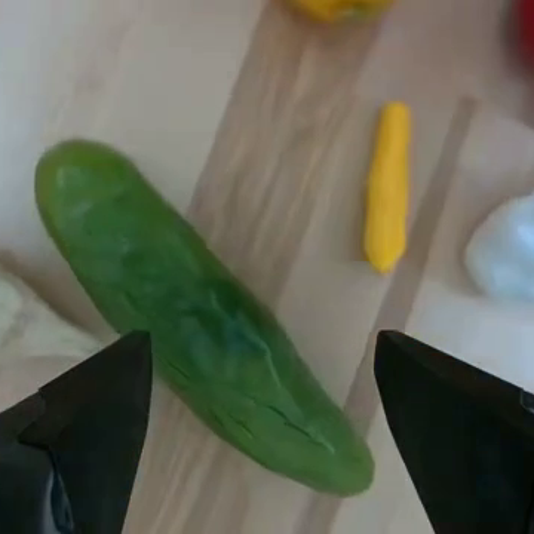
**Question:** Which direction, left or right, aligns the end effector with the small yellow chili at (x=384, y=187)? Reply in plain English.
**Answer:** My answer: right.

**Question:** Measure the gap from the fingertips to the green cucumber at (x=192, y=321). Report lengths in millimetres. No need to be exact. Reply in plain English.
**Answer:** 42 mm away.

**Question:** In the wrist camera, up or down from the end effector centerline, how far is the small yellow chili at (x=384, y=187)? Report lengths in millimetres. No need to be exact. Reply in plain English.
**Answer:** Around 23 mm up, I think.

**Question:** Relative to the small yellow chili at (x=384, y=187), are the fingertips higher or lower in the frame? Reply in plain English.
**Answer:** In the frame, the fingertips appear lower than the small yellow chili at (x=384, y=187).

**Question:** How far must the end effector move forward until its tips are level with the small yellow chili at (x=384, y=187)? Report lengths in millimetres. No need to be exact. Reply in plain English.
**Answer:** 88 mm forward.

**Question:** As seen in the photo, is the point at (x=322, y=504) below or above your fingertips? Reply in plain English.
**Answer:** The point at (x=322, y=504) appears below the fingertips in the photo.

